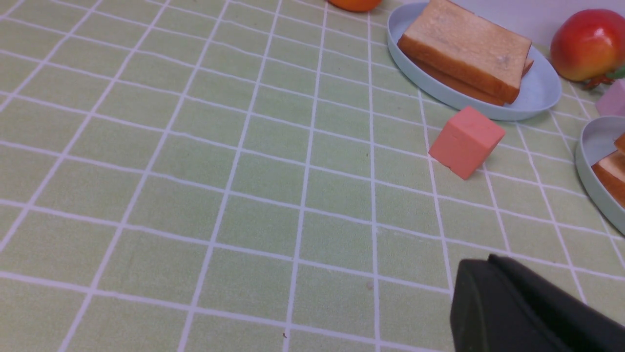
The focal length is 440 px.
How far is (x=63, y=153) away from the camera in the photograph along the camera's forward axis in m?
0.242

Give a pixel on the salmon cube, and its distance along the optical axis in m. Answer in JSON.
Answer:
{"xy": [466, 141], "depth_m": 0.311}

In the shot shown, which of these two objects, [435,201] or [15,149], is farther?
[435,201]

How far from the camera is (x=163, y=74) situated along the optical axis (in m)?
0.312

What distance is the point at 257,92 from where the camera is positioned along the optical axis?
32.8 centimetres

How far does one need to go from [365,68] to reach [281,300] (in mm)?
248

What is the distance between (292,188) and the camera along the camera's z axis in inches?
10.65

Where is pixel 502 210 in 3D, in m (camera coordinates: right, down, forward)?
(0.131, 0.021, 0.310)

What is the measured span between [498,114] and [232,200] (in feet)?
0.829

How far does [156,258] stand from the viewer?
215 millimetres

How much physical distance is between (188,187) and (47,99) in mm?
104

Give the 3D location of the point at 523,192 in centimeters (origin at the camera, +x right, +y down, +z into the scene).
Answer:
(15.6, 0.8, 33.1)

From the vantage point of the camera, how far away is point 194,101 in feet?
0.989

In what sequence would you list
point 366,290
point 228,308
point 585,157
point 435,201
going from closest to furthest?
point 228,308 < point 366,290 < point 435,201 < point 585,157

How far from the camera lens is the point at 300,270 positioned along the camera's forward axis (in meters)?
0.232

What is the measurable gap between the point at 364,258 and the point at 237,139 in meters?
0.113

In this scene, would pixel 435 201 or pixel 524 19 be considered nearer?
pixel 435 201

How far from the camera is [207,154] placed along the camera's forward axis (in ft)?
0.890
